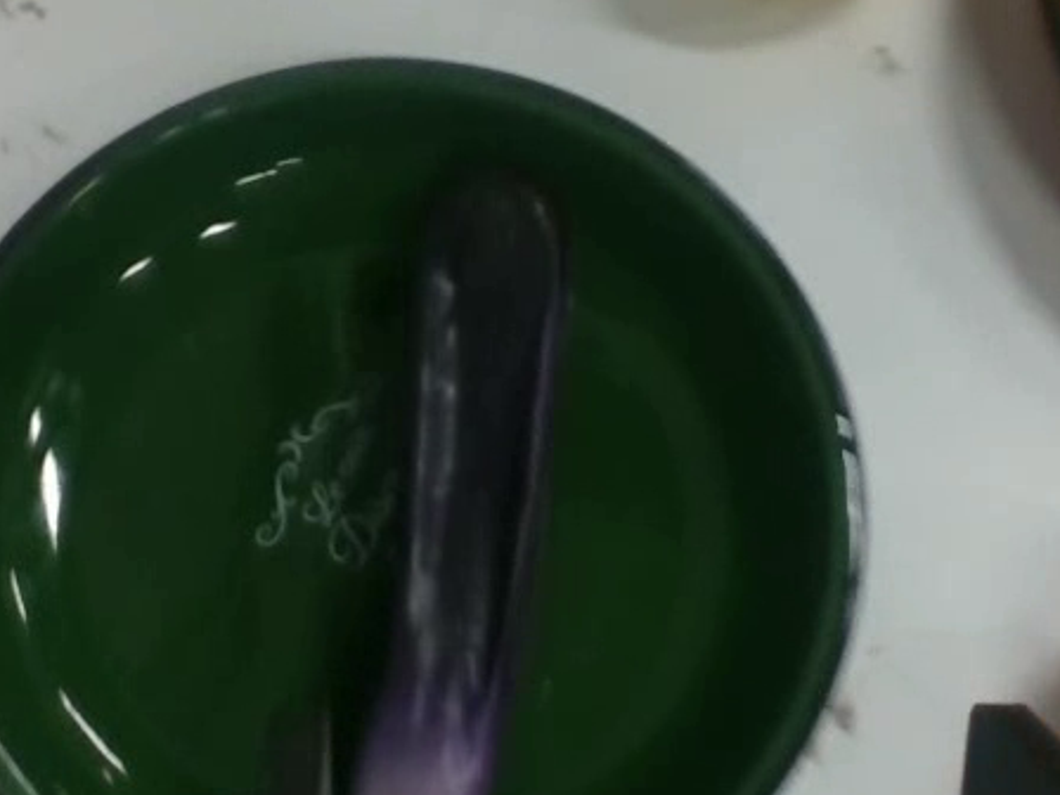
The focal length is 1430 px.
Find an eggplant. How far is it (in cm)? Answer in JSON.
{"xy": [488, 289], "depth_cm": 32.5}
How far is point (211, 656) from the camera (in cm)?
34.5
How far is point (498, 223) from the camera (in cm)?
33.0
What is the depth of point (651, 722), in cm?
32.9
